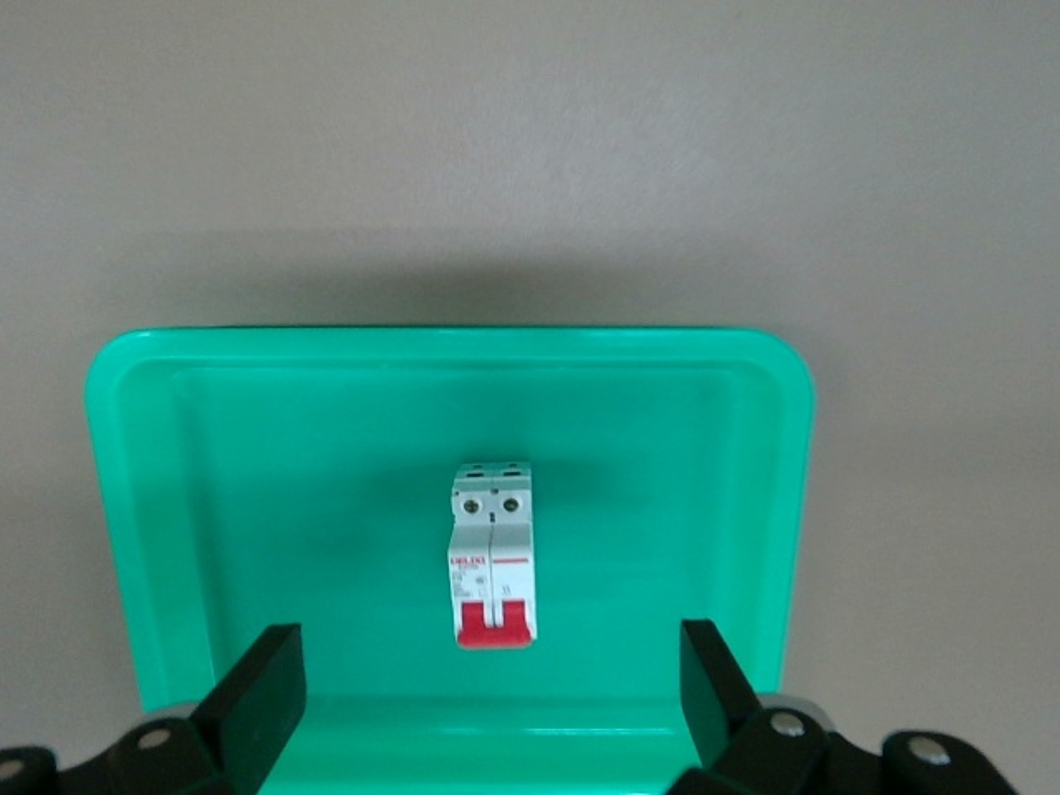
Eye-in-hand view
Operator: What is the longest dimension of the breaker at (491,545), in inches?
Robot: The longest visible dimension of the breaker at (491,545) is 3.4 inches.
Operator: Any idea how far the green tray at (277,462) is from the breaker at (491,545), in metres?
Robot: As the crow flies, the green tray at (277,462) to the breaker at (491,545) is 0.129 metres.
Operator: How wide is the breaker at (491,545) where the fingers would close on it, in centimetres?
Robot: The breaker at (491,545) is roughly 3.4 centimetres across.
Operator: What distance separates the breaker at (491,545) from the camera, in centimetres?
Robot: In camera coordinates, the breaker at (491,545) has a depth of 26.9 centimetres.
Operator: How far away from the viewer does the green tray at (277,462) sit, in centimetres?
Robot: The green tray at (277,462) lies at roughly 32.5 centimetres from the camera.
